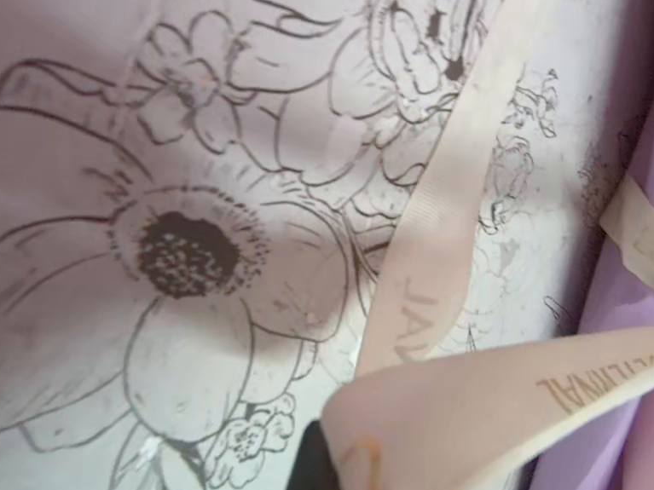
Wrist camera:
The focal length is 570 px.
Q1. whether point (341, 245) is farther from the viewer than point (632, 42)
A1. no

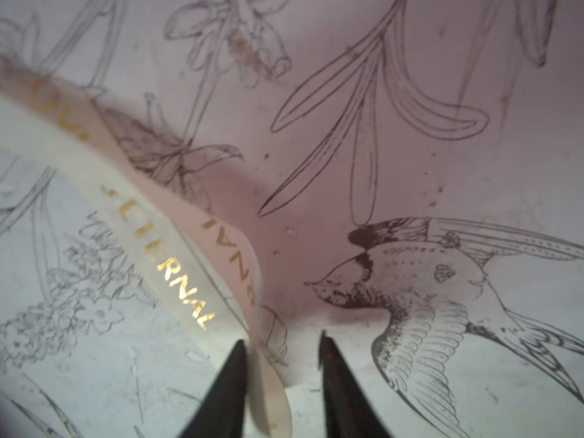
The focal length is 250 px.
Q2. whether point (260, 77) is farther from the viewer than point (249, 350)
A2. no

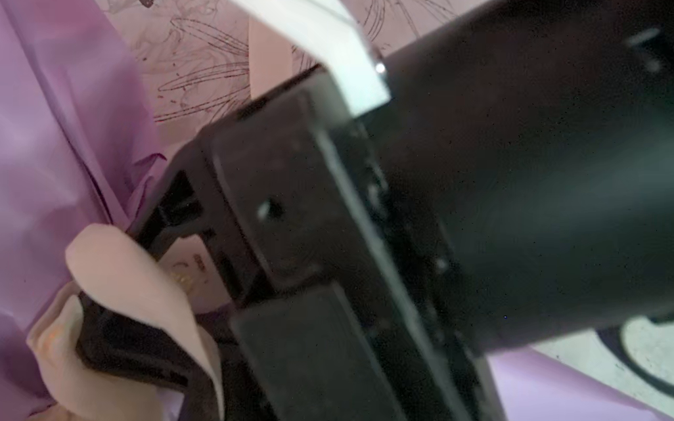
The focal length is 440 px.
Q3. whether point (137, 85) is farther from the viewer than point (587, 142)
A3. yes

